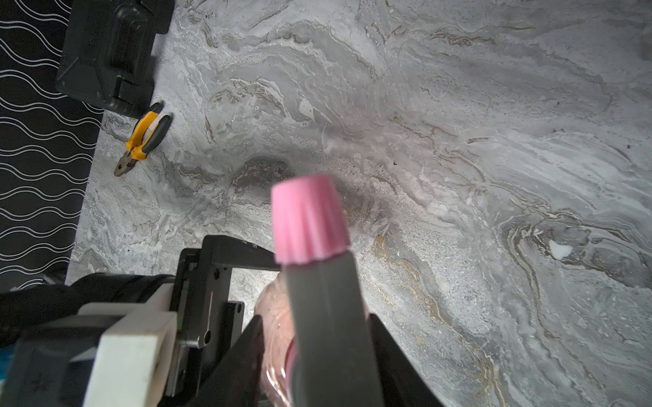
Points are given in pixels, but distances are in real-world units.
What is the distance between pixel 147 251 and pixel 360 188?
1.396ft

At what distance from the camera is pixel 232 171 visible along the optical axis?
0.395 meters

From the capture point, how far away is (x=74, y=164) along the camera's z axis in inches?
20.73

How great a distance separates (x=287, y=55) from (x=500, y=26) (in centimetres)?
29.2

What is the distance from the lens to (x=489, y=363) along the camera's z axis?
0.902ft

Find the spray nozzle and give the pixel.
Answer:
[273, 339]

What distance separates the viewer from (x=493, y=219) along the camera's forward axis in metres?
0.279

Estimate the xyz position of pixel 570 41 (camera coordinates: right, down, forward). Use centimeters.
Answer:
(29.5, -17.0, 26.3)

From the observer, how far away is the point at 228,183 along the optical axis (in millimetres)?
397

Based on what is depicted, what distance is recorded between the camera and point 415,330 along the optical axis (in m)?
0.300

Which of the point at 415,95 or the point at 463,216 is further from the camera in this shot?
the point at 415,95

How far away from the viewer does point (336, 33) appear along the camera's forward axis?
1.142 ft

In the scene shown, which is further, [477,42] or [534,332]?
[477,42]

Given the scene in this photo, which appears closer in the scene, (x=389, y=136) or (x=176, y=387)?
(x=176, y=387)

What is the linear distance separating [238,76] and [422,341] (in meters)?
0.474

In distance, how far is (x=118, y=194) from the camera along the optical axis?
0.477 metres

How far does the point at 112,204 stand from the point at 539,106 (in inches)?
28.93

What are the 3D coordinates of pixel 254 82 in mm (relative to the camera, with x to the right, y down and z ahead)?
(-105, -186, 388)
